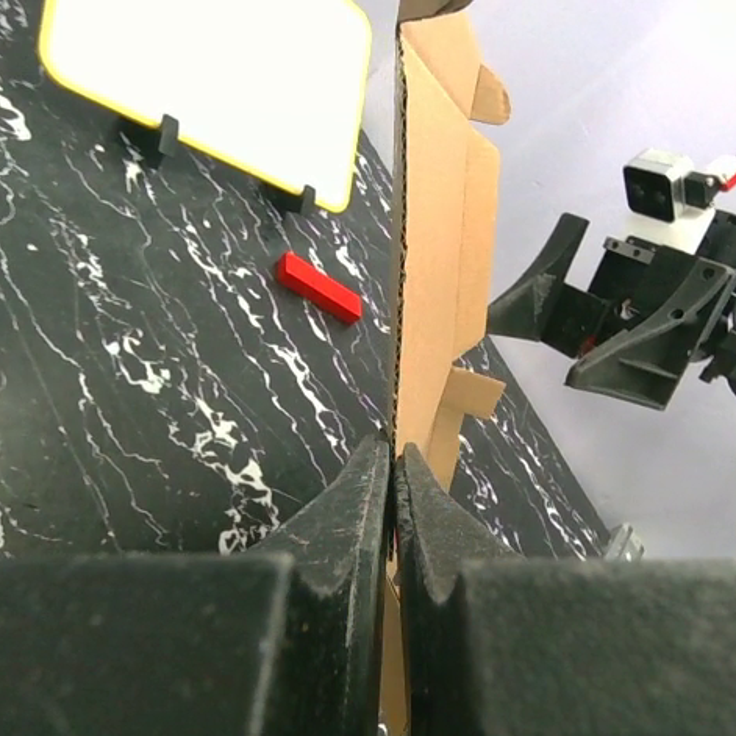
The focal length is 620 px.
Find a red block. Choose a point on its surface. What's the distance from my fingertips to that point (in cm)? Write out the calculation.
Where the fingertips would meet: pixel (390, 457), depth ≈ 14.9 cm
Red block: pixel (296, 272), depth ≈ 52.0 cm
Ahead = object depth − fingertip depth = 52.0 − 14.9 = 37.1 cm
Right of the fingertips ≈ -8.5 cm
Down from the fingertips ≈ -10.9 cm
Distance = √(ahead² + right² + down²) = √(37.1² + (-8.5)² + (-10.9)²) = 39.6 cm
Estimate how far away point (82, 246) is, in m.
0.381
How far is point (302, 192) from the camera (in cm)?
56.6
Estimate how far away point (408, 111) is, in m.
0.135
